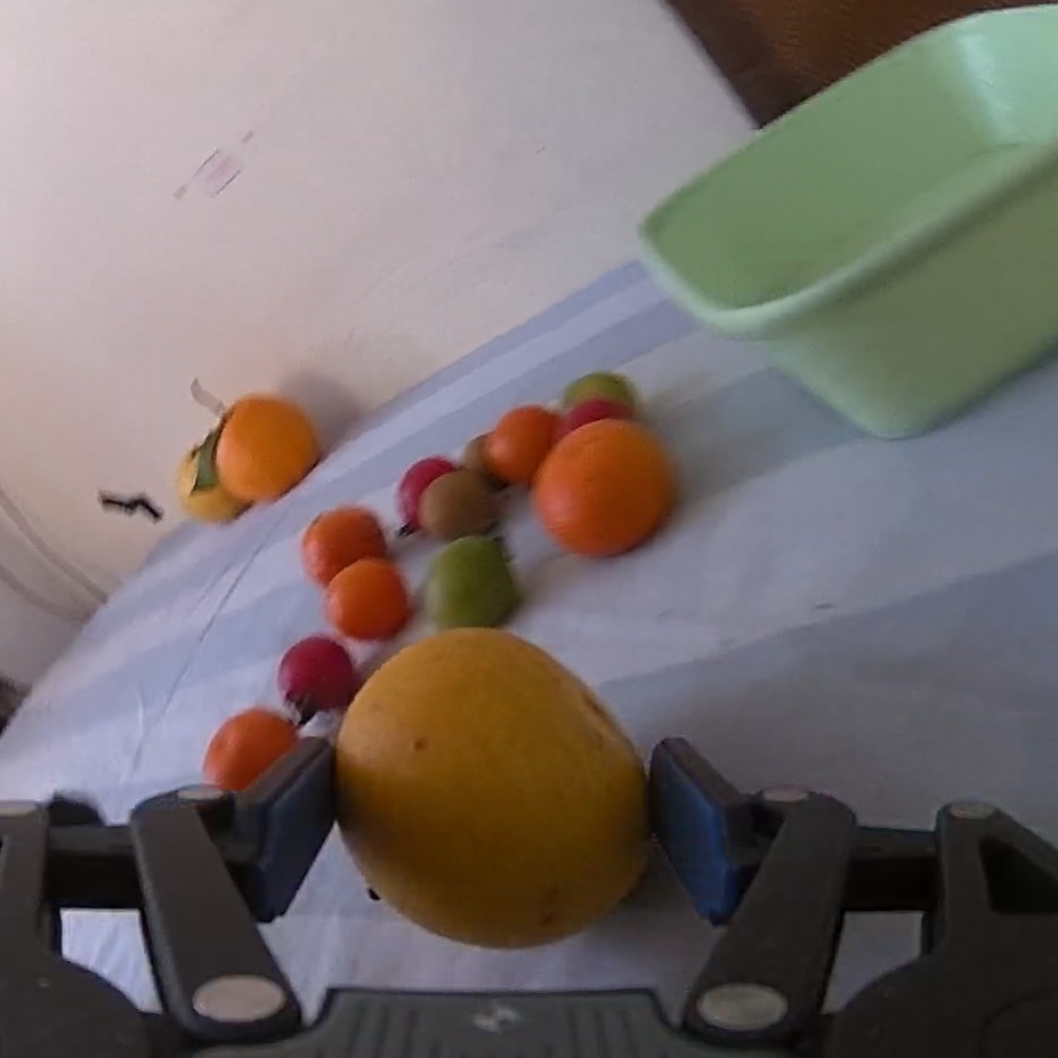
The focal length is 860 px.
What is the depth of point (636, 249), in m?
0.51
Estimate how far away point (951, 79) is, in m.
0.24
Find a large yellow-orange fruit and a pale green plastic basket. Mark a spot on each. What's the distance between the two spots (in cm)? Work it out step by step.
Large yellow-orange fruit: at (493, 808), depth ≈ 11.6 cm
Pale green plastic basket: at (955, 206), depth ≈ 12.6 cm
Offset across the image ≈ 12.8 cm
Depth offset = 12.6 - 11.6 = 1.0 cm
Straight-line distance = sqrt(offset across the image^2 + depth offset^2) = sqrt(12.8^2 + 1.0^2) = 12.8 cm
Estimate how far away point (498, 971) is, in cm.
14.4
